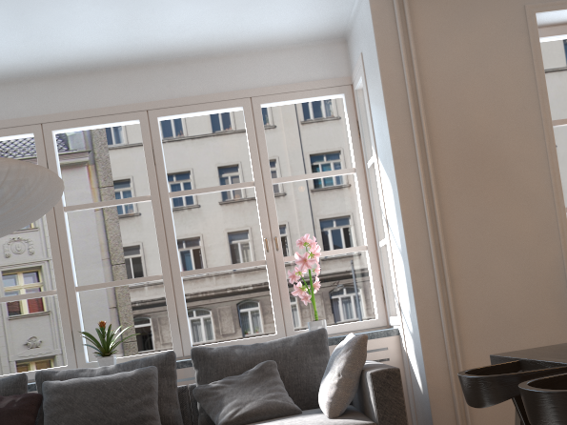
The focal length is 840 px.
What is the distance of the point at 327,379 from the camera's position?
172 inches

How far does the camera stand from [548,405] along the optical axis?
2148mm

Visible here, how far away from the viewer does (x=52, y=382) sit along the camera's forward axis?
4784mm

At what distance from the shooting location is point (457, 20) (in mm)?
4913

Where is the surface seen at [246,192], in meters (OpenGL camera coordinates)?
(-2.61, 1.34, -60.52)

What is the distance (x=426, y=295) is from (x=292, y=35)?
2.01m

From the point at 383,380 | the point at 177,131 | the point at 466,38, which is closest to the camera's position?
the point at 383,380

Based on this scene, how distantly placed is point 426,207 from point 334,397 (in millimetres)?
1219

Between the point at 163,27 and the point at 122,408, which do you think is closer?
the point at 122,408

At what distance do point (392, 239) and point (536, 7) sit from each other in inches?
61.4

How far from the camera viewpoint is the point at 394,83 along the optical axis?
4.85 m

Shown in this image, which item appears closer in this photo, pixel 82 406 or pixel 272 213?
pixel 82 406

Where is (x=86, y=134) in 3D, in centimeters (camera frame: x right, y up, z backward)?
(-1396, 541, -6152)

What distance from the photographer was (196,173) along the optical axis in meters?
61.3

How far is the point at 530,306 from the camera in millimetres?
4705

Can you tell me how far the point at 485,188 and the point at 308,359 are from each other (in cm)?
142

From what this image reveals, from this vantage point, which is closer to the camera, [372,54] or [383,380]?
[383,380]

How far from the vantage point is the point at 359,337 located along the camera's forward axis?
427 centimetres

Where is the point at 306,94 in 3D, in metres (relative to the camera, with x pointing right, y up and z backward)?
(0.16, 0.78, -5.79)

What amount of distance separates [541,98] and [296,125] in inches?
2194

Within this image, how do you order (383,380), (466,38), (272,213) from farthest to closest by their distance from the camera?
1. (272,213)
2. (466,38)
3. (383,380)

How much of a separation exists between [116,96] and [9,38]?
0.88 meters

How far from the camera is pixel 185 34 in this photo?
536 centimetres
